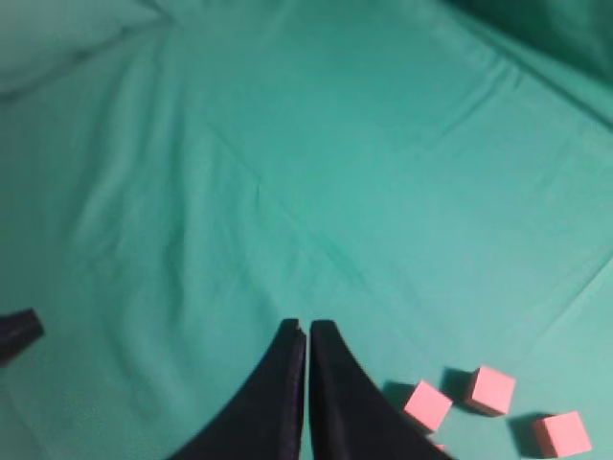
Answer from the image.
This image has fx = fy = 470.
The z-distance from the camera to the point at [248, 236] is 0.527 m.
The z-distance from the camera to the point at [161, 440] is 0.425 m.
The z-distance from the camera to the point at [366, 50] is 0.668 m.
